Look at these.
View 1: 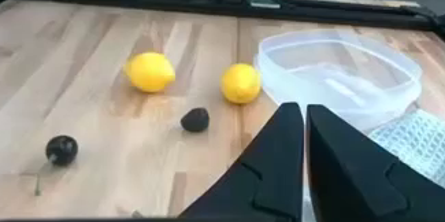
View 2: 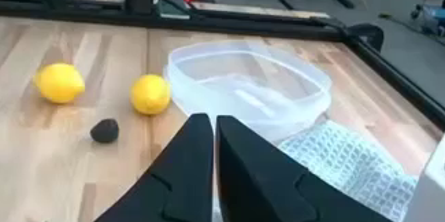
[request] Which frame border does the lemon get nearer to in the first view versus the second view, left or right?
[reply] Right
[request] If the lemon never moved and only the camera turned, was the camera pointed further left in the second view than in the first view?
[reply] No
